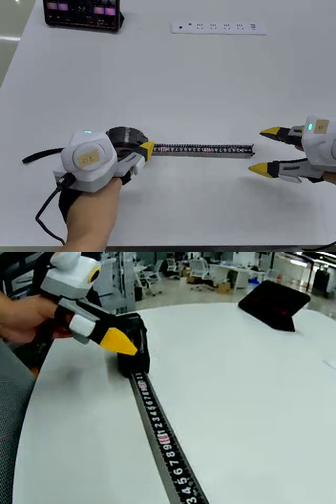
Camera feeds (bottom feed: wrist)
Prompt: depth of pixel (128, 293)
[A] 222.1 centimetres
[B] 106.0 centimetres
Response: [B]

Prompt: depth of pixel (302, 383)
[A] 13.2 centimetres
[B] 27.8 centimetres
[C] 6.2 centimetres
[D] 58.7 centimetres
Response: [B]

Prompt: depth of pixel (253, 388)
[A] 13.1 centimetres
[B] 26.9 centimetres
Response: [B]

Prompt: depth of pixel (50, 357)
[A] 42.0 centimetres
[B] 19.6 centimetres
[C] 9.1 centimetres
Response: [A]

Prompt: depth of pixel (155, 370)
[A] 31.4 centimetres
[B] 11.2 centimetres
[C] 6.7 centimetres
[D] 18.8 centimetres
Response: [A]

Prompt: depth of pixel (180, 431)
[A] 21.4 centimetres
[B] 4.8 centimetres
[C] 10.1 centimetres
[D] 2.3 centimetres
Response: [A]

